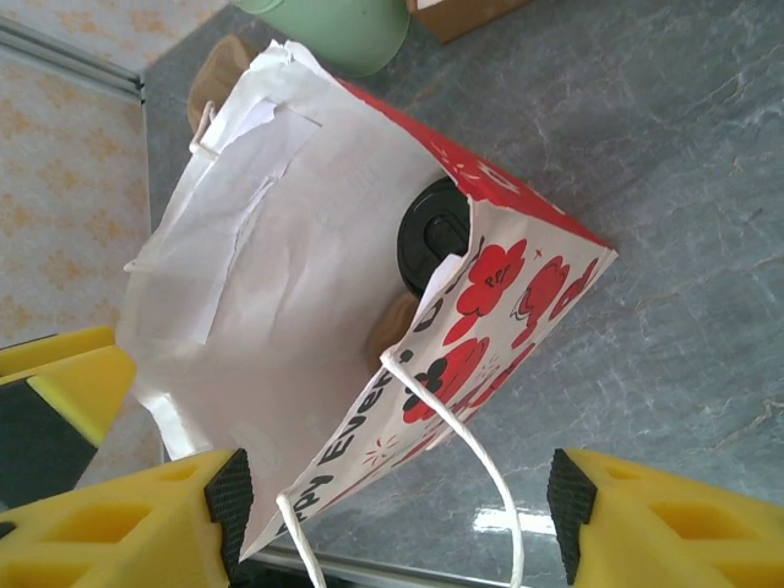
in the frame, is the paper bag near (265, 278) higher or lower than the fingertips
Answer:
The paper bag near (265, 278) is higher in the frame.
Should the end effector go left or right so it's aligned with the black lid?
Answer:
To grasp the black lid, the jaws have to slide right.
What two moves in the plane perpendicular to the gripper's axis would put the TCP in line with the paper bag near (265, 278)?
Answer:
The alignment correction needed for the paper bag near (265, 278) in gripper coordinates is 8.6 centimetres to the left and 5.6 centimetres down.
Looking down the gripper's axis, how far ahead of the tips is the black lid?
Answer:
Only counting the approach direction, the black lid is forward of the fingertip plane by 22.3 centimetres.
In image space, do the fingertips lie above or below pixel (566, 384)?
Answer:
In the 2D image, the fingertips are below pixel (566, 384).
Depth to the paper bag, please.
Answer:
Measured from the camera, the paper bag is 30.9 centimetres away.
